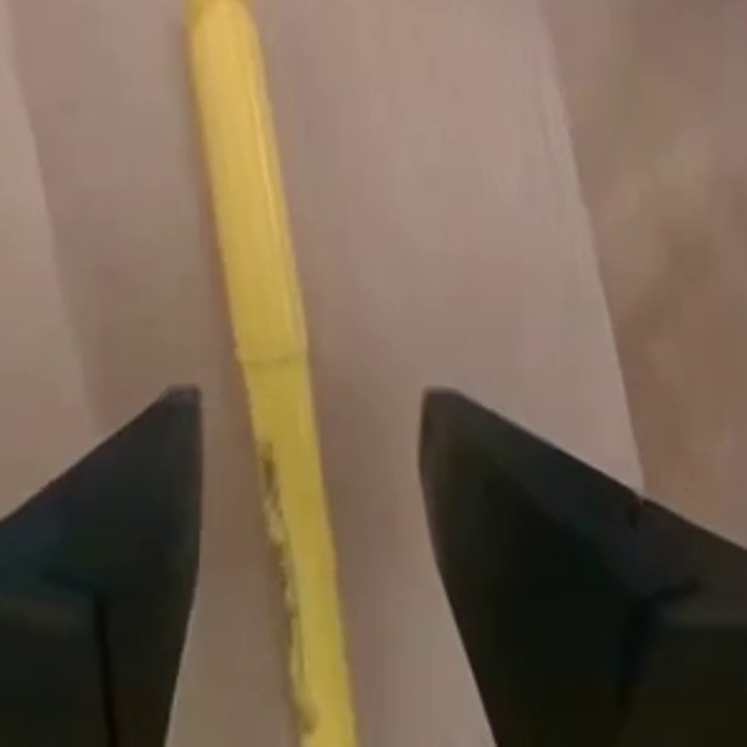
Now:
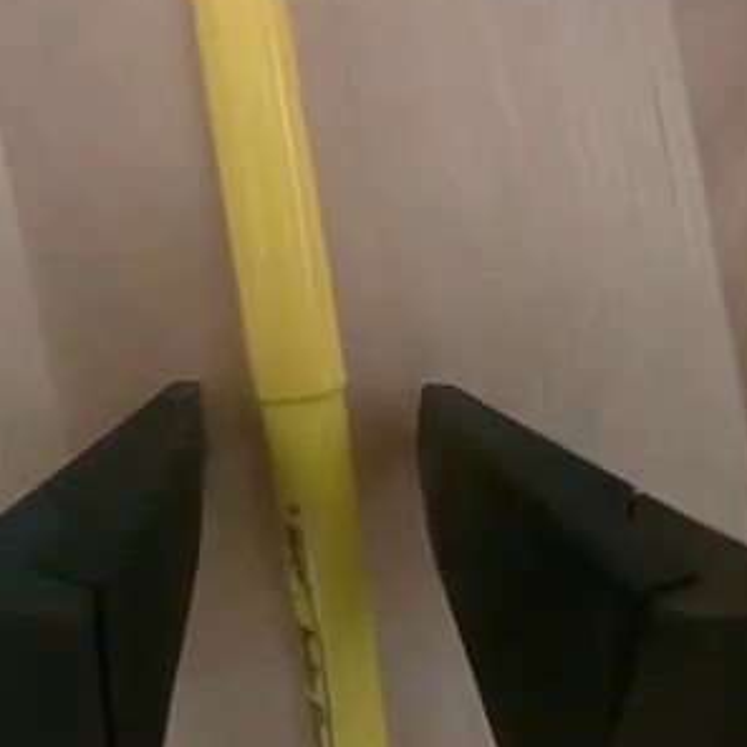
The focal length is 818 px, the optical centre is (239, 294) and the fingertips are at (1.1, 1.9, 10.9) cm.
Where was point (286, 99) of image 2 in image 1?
[262, 134]
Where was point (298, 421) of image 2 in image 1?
[272, 382]
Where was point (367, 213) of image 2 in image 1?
[326, 223]
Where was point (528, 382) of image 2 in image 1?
[455, 353]
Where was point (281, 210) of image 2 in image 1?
[258, 218]
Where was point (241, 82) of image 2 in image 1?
[227, 123]
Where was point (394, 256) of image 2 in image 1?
[349, 256]
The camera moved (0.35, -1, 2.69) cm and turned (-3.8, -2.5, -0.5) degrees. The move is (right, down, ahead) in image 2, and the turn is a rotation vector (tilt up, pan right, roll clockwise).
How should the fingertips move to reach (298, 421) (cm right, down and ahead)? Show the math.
In image 1: (272, 382)
Lens distortion: small
With the camera's turn undone = (272, 382) rotated by (3.8, 2.5, 0.5) degrees = (307, 328)
Parallax in y = 328 - 421 = -93 px
Pixels from centre = 328 - 294 = 34 px
Depth = (focal length * move down - pixels from centre * move ahead) / parallax = (818 * (-1) - 34 * 2.69) / (-93) = (-818 - 91.46) / (-93) = -909.46 / (-93) = 9.8 cm
Right of the camera = (x - centre x) * depth / focal length = (298 - 239) * 9.8 / 818 = 0.7 cm
Down from the camera = (y - centre y) * depth / focal length = (421 - 294) * 9.8 / 818 = 1.5 cm
Offset = (right, down, depth) - fingertips = (0.7, 1.5, 9.8) - (1.1, 1.9, 10.9) = (-0.4, -0.4, -1.1) cm
Would the fingertips close on that exact spot? yes
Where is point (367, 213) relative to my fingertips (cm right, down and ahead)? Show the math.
In image 1: (326, 223)
Lens distortion: small
With the camera's turn undone = (326, 223) rotated by (3.8, 2.5, 0.5) degrees = (364, 168)
Parallax in y = 168 - 213 = -45 px
Pixels from centre = 168 - 294 = -126 px
Depth = (focal length * move down - pixels from centre * move ahead) / parallax = (818 * (-1) - (-126) * 2.69) / (-45) = (-818 - (-338.94)) / (-45) = -479.06 / (-45) = 10.6 cm
Right of the camera = (x - centre x) * depth / focal length = (367 - 239) * 10.6 / 818 = 1.7 cm
Down from the camera = (y - centre y) * depth / focal length = (213 - 294) * 10.6 / 818 = -1.0 cm
Offset = (right, down, depth) - fingertips = (1.7, -1.0, 10.6) - (1.1, 1.9, 10.9) = (0.6, -2.9, -0.3) cm
Would the fingertips close on that exact spot? no
